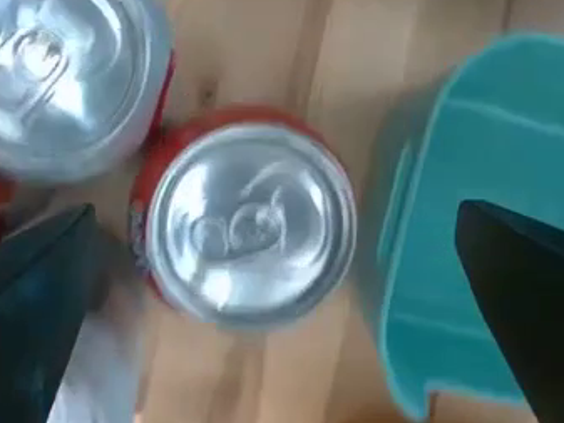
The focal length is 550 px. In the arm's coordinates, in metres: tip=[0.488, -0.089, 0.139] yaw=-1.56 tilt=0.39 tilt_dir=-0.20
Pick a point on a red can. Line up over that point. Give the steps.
Red can: at (245, 214)
Where the gripper would land: (270, 215)
Gap right in the picture ≈ -0.006 m
Gap up in the picture ≈ 0.000 m
Picture right, in the arm's axes = (cos(yaw), sin(yaw)) = (cos(-1.56), sin(-1.56)) = (0.011, -1.000)
Picture up, in the arm's axes = (-sin(yaw), cos(yaw)) = (1.000, 0.011)
Move = gap right · picture right + gap up · picture up = -0.006 · (0.011, -1.000) + 0.000 · (1.000, 0.011) = (0.000, 0.006) m
Goal = tip + move = (0.488, -0.089) + (0.000, 0.006) = (0.488, -0.083) m
Length of the move = √(0.000² + 0.006²) = 0.006 m
Lined up before the move (within 0.02 m)? 0.006 < 0.02, so yes
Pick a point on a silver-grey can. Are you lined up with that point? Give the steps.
Silver-grey can: at (47, 44)
Where the gripper would land: (270, 215)
Gap right in the picture ≈ -0.055 m
Gap up in the picture ≈ 0.042 m
Picture right, in the arm's axes = (cos(yaw), sin(yaw)) = (cos(-1.56), sin(-1.56)) = (0.011, -1.000)
Picture up, in the arm's axes = (-sin(yaw), cos(yaw)) = (1.000, 0.011)
Move = gap right · picture right + gap up · picture up = -0.055 · (0.011, -1.000) + 0.042 · (1.000, 0.011) = (0.041, 0.055) m
Goal = tip + move = (0.488, -0.089) + (0.041, 0.055) = (0.529, -0.034) m
Length of the move = √(0.041² + 0.055²) = 0.069 m
Lined up (within 0.02 m)? 0.069 ≥ 0.02, so no
